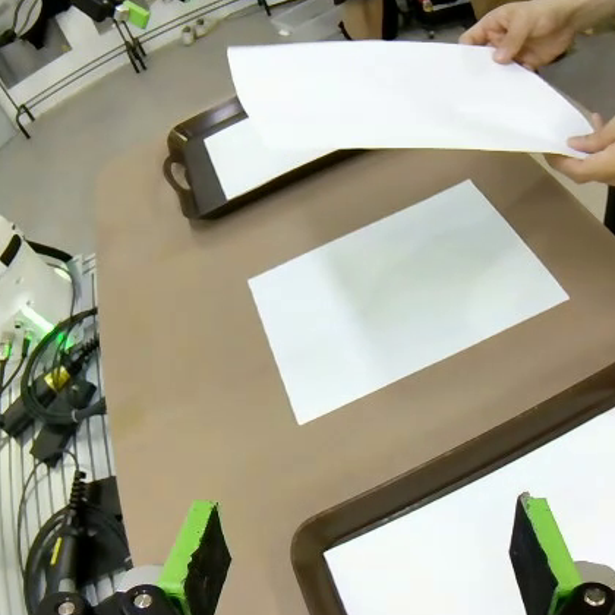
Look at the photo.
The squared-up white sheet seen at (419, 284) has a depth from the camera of 544 mm.
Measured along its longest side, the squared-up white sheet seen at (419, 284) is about 294 mm.
